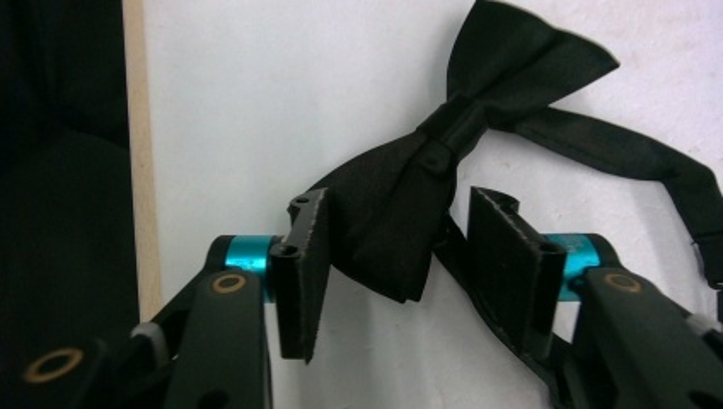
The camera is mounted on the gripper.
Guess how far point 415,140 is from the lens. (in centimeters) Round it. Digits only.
9
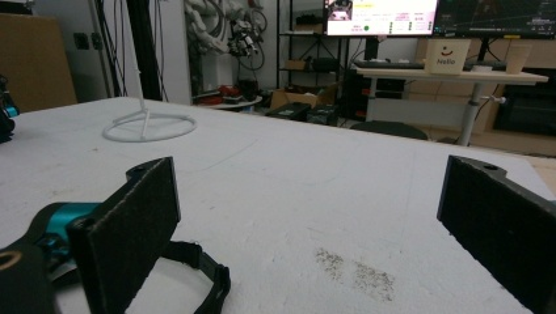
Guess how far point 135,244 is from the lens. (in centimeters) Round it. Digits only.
7
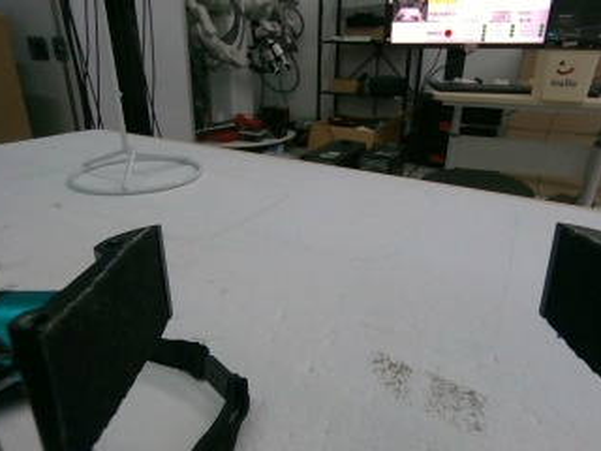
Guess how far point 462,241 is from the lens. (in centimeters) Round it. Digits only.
31
